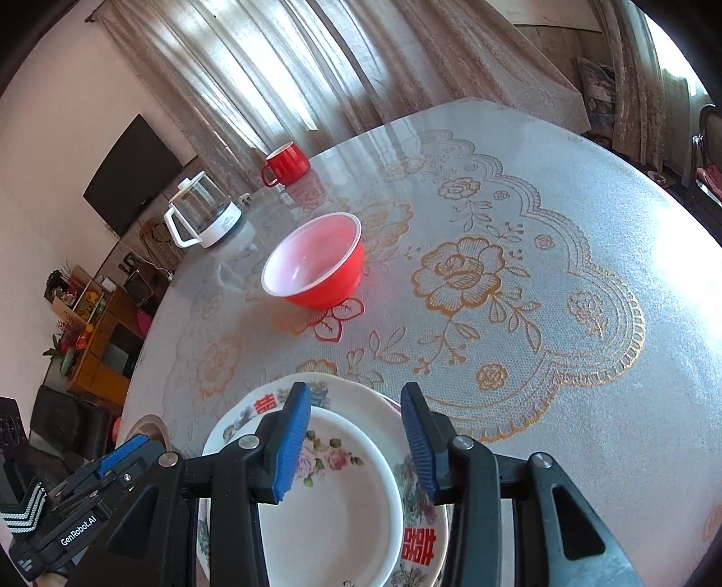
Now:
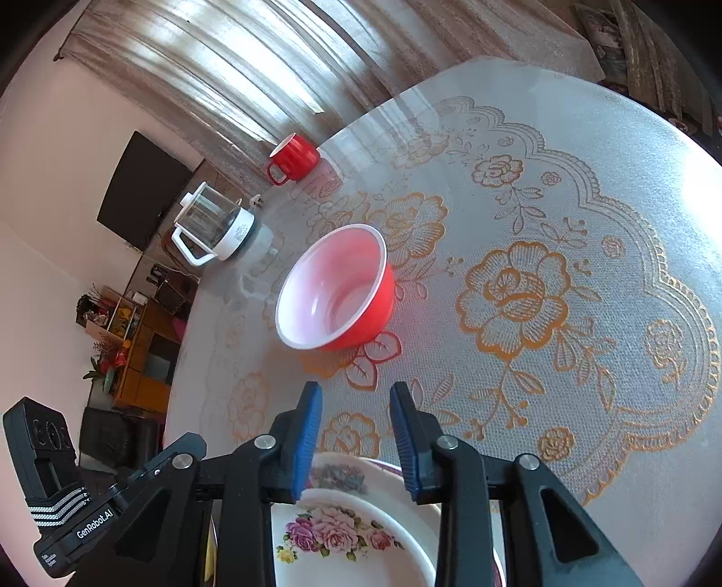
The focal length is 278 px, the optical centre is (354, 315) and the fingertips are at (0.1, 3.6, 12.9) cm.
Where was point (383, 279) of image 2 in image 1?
[355, 251]
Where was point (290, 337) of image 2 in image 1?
[273, 289]
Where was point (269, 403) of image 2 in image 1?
[240, 360]
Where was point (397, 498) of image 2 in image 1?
[359, 408]
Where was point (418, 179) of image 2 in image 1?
[393, 191]
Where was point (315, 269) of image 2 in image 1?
[300, 246]
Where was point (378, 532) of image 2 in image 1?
[336, 451]
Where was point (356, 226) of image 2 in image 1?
[340, 214]
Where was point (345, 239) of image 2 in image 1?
[329, 224]
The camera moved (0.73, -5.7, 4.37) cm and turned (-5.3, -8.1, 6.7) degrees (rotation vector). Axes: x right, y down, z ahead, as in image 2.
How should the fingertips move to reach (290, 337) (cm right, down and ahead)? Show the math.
Match in image 1: (273, 289)
Lens distortion: small
Without the rotation = (273, 289) rotated by (5.3, 8.1, -6.7) degrees = (310, 271)
Disparity in y = 271 - 337 = -66 px
Pixels from centre = 271 - 315 = -44 px
Depth = (focal length · move down - pixels from centre · move ahead) / disparity = (278 · (-5.7) - (-44) · 4.37) / (-66) = (-1584.6 - (-192.28)) / (-66) = -1392.32 / (-66) = 21.1 cm
Right of the camera = (x - centre x) · depth / focal length = (290 - 354) · 21.1 / 278 = -4.9 cm
Down from the camera = (y - centre y) · depth / focal length = (337 - 315) · 21.1 / 278 = 1.7 cm
Offset = (right, down, depth) - fingertips = (-4.9, 1.7, 21.1) - (0.1, 3.6, 12.9) = (-5.0, -1.9, 8.2) cm
Between the fingers? no
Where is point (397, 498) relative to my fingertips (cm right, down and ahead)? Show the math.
Match in image 1: (359, 408)
Lens distortion: too large to triangulate
Depth ≈ 11.6 cm
Right of the camera ≈ 2.2 cm
Down from the camera ≈ 9.2 cm
Offset = (right, down, depth) - fingertips = (2.2, 9.2, 11.6) - (0.1, 3.6, 12.9) = (2.1, 5.6, -1.3) cm
Between the fingers? no
